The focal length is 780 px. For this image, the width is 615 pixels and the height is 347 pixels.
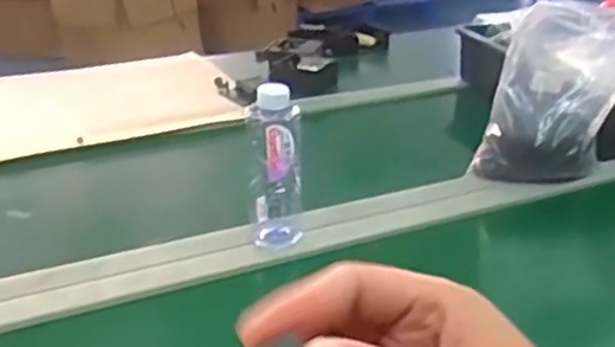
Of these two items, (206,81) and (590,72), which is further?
(206,81)

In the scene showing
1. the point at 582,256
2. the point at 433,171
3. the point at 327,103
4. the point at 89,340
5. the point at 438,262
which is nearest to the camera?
the point at 89,340

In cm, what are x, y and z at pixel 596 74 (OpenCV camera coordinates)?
(37.5, -12.9, 98.6)

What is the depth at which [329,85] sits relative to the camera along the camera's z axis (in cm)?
138.2

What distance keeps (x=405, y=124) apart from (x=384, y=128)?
45 mm

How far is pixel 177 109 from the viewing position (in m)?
1.31

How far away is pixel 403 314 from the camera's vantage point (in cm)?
26.8

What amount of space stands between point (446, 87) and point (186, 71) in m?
0.47

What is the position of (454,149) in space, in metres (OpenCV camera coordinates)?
(0.282, -0.045, 1.473)

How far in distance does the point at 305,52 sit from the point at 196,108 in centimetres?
24.0

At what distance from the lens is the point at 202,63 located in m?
1.41

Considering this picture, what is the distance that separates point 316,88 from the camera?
1.36 metres

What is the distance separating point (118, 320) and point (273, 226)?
0.657ft

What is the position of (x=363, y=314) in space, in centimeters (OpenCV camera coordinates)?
(1.9, 4.9, 26.9)

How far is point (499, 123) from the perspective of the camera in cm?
98.5

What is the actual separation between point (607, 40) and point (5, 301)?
2.564 feet

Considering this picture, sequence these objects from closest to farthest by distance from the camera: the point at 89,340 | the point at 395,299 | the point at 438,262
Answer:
the point at 395,299 < the point at 89,340 < the point at 438,262

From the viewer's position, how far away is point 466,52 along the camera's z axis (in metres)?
1.36

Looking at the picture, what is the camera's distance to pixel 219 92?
4.357 ft

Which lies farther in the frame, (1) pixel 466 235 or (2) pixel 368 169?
(2) pixel 368 169

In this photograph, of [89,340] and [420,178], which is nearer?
[89,340]

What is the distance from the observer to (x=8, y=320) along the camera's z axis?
72.5 centimetres

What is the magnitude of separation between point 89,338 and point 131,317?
0.05m
